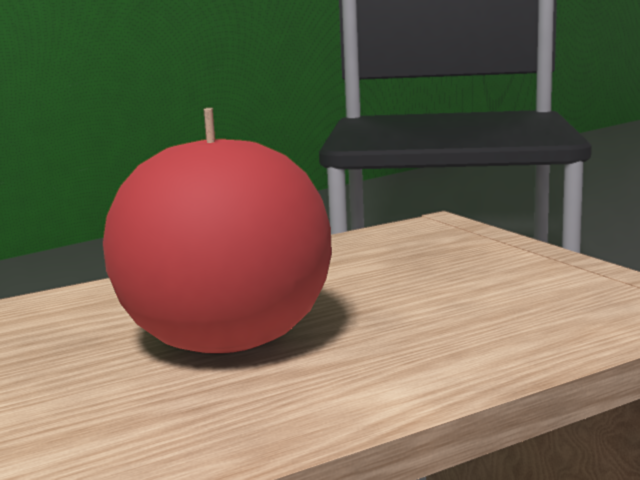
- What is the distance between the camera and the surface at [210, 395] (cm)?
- roughly 24.9cm
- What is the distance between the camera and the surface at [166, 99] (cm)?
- roughly 279.2cm
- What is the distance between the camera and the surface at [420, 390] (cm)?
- roughly 24.6cm
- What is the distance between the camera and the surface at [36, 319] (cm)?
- roughly 31.6cm
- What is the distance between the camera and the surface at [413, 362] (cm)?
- roughly 26.4cm
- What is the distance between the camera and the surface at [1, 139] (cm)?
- roughly 249.2cm
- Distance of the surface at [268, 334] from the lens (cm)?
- roughly 26.3cm
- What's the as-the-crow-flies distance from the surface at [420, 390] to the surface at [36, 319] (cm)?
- roughly 14.9cm
